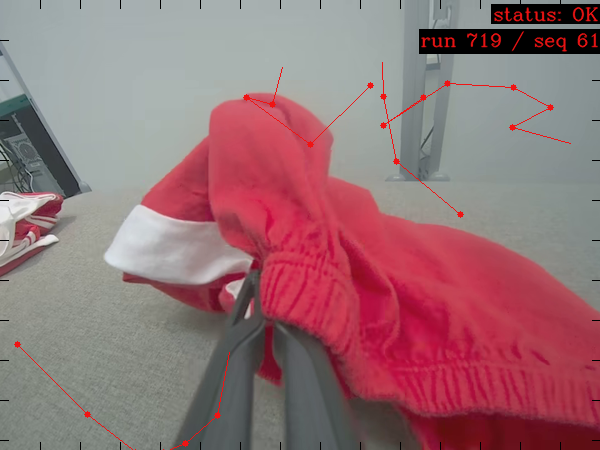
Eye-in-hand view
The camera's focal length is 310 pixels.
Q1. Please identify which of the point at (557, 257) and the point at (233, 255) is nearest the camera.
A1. The point at (233, 255).

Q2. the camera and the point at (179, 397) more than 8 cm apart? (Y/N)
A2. Y.

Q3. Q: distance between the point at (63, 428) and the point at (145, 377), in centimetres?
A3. About 5.2 cm.

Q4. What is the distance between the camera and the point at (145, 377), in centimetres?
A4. About 17.4 cm.

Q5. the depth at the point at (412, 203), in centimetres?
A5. About 30.6 cm.

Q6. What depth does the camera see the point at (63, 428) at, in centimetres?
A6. About 15.7 cm.

